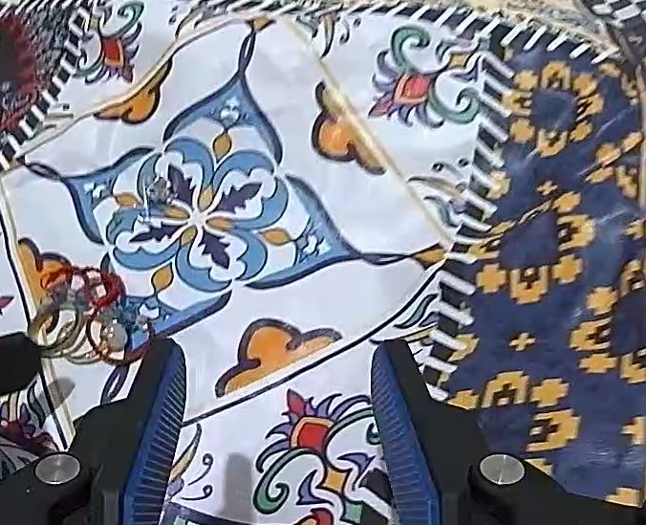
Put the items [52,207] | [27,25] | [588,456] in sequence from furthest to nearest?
[27,25]
[52,207]
[588,456]

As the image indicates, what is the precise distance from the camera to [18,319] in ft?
0.647

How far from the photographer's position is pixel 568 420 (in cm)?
12.7

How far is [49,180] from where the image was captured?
8.85 inches

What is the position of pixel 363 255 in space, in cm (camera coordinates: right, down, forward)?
(1.4, -0.2, 21.0)

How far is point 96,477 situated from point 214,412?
0.105 meters

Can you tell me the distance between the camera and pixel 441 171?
0.217m

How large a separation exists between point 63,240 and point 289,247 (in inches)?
3.42

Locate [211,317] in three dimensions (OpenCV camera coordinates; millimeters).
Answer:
(-37, 19, 197)

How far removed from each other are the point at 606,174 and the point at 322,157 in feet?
0.347

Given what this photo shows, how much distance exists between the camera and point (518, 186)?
0.208 m

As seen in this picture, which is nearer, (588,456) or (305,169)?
(588,456)

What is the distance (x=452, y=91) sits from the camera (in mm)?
222

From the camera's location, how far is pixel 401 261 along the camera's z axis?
0.205m

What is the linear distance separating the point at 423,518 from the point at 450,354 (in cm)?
9.8

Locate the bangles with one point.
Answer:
(85,322)

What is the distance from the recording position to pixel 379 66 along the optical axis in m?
0.228
